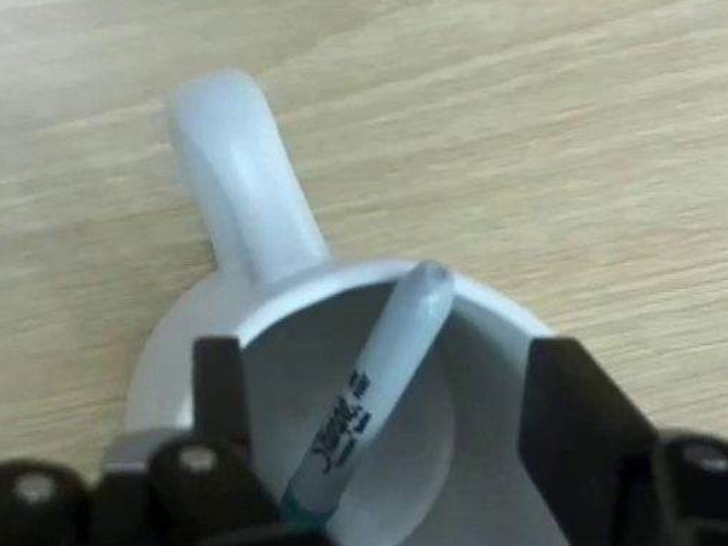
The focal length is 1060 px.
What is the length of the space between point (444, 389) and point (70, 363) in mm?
101

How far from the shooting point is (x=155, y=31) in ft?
0.95

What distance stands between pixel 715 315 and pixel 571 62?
0.279 feet

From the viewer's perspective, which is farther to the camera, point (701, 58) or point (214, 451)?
point (701, 58)

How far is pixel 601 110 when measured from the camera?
32.3 centimetres

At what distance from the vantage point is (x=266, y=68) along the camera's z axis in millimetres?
299

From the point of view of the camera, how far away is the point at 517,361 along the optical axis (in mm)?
218

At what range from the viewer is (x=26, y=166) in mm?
282

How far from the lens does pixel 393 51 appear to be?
308mm

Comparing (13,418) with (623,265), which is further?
(623,265)

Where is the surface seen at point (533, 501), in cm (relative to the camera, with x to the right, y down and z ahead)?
(3.5, 4.9, 23.6)

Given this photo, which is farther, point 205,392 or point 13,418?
point 13,418

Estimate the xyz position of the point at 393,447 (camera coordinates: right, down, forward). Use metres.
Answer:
(0.007, 0.044, 0.272)

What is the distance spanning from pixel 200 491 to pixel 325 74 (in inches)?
8.00

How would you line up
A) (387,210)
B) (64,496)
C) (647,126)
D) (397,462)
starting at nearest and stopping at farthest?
(64,496) → (397,462) → (387,210) → (647,126)

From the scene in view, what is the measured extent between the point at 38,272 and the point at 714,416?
0.20 metres

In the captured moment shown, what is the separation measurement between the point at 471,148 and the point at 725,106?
7.8 centimetres

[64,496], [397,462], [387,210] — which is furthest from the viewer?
[387,210]

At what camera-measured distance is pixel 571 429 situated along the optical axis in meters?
0.15

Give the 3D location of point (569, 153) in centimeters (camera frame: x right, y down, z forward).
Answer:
(5.8, -3.4, 32.0)

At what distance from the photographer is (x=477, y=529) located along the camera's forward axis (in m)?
0.25

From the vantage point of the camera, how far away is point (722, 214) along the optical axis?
1.088 feet

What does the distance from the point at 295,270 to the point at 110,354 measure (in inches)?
4.39
